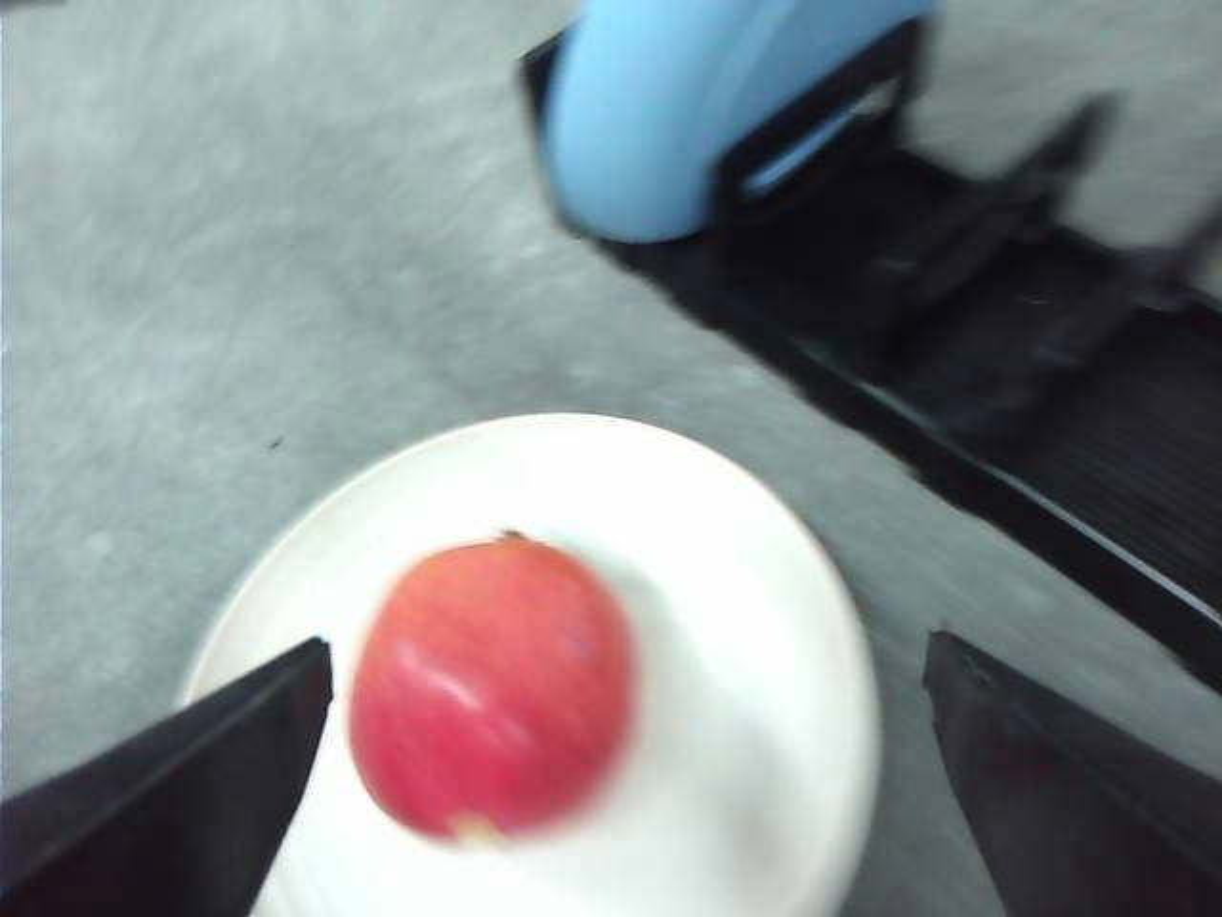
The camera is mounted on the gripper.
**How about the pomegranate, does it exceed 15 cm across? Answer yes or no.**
No

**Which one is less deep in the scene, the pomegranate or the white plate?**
The pomegranate is closer to the camera.

